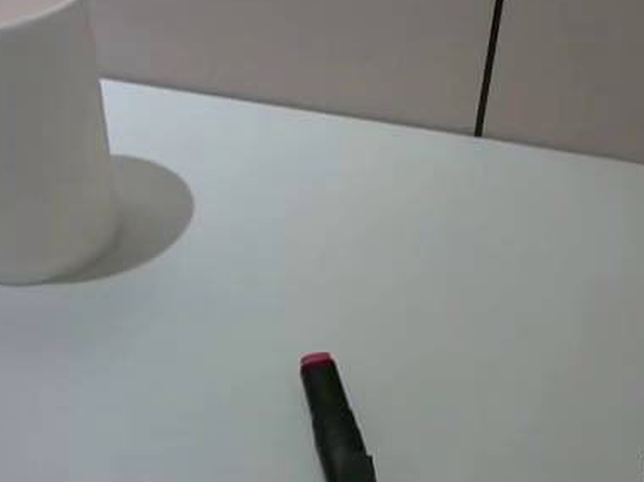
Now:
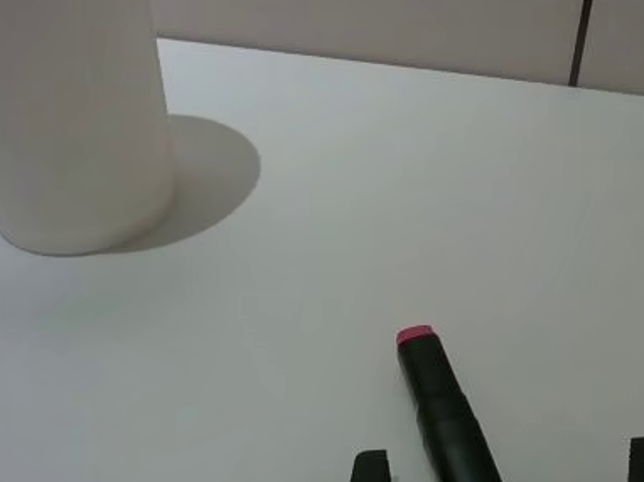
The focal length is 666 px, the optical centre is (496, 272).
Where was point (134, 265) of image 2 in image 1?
[78, 294]
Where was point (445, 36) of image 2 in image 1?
[365, 88]
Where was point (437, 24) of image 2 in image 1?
[357, 77]
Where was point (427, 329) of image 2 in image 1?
[325, 355]
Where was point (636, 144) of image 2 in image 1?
[525, 191]
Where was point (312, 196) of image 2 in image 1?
[240, 234]
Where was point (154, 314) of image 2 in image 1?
[97, 338]
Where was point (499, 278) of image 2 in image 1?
[398, 310]
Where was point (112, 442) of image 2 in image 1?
[60, 448]
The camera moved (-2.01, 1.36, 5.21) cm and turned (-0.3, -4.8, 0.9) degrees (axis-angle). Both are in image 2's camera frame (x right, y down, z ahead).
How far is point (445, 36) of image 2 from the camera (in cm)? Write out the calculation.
Match in image 1: (365, 88)
Lens distortion: small
With the camera's turn undone = (365, 88) rotated by (0.3, 4.8, -0.9) degrees = (419, 88)
Disparity in y = 88 - 36 = 52 px
Pixels from centre = 88 - 272 = -184 px
Depth = (focal length * move down - pixels from centre * move ahead) / disparity = (666 * 1.36 - (-184) * 5.21) / 52 = (905.76 - (-958.64)) / 52 = 1864.4 / 52 = 35.9 cm
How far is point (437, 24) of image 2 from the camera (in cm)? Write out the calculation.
Match in image 1: (357, 77)
Lens distortion: small
With the camera's turn undone = (357, 77) rotated by (0.3, 4.8, -0.9) degrees = (411, 78)
Disparity in y = 78 - 24 = 54 px
Pixels from centre = 78 - 272 = -194 px
Depth = (focal length * move down - pixels from centre * move ahead) / disparity = (666 * 1.36 - (-194) * 5.21) / 54 = (905.76 - (-1010.74)) / 54 = 1916.5 / 54 = 35.5 cm
